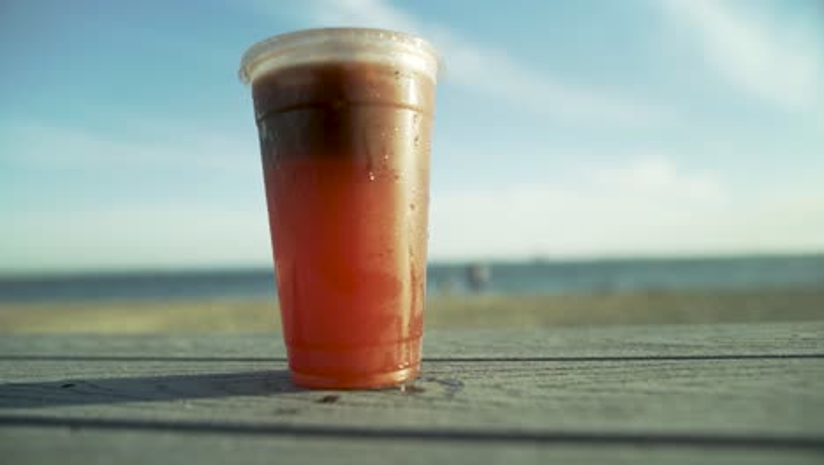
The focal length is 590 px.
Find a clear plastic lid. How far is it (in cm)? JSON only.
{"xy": [340, 50], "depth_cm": 28.3}
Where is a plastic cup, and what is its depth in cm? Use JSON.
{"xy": [345, 198], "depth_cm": 27.7}
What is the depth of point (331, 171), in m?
0.275
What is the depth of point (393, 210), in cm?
28.6
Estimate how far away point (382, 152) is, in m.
0.283
